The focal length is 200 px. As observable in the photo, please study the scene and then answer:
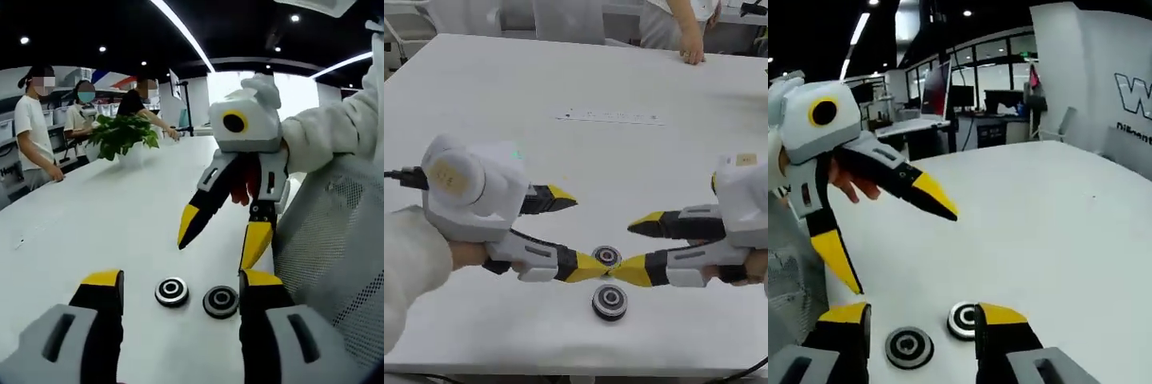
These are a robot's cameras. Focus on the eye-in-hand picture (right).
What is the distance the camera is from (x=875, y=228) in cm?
31.3

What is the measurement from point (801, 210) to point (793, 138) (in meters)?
0.057

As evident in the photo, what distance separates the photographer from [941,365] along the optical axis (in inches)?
5.08

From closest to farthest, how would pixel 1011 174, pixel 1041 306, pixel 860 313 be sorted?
pixel 860 313
pixel 1041 306
pixel 1011 174

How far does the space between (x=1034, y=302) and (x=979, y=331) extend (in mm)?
140

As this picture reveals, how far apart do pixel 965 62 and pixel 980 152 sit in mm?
3474

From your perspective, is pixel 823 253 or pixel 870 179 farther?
pixel 870 179

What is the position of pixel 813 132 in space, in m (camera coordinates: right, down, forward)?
(-0.109, -0.048, 0.117)

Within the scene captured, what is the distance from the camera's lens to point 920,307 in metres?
0.187

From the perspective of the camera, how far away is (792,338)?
105mm

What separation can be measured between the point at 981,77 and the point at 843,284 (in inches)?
146.58

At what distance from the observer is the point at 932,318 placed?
176 millimetres

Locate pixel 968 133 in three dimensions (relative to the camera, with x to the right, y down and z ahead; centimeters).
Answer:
(9.0, -56.0, 188.5)

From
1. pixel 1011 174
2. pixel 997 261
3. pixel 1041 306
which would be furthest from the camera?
pixel 1011 174

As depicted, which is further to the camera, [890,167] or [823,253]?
[890,167]

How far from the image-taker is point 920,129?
2.170ft

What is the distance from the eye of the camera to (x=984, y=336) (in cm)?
7.6

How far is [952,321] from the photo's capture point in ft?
0.516

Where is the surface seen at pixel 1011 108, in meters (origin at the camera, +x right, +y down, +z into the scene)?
(0.665, -1.024, 2.269)

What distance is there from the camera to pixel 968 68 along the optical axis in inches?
129.70

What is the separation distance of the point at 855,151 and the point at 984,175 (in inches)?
15.91

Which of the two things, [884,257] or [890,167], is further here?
[884,257]

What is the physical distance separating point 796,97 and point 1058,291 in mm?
327
